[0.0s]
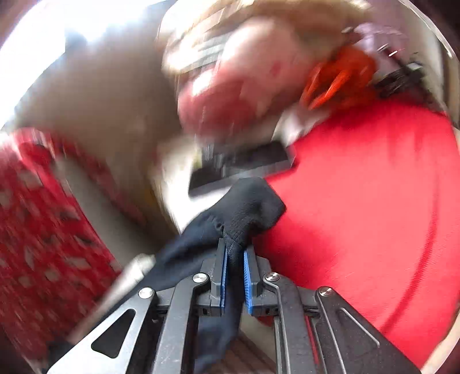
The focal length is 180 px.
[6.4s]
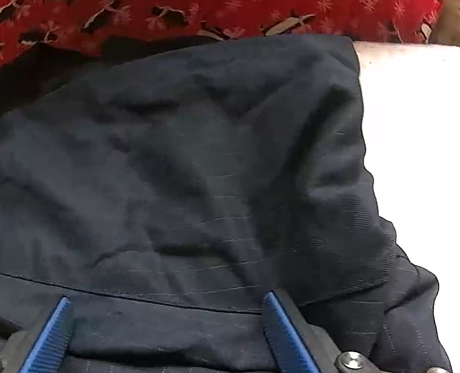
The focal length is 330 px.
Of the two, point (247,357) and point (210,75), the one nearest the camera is point (247,357).
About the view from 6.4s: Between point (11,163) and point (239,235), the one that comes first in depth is point (239,235).
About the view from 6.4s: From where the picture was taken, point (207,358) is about 103 mm away.
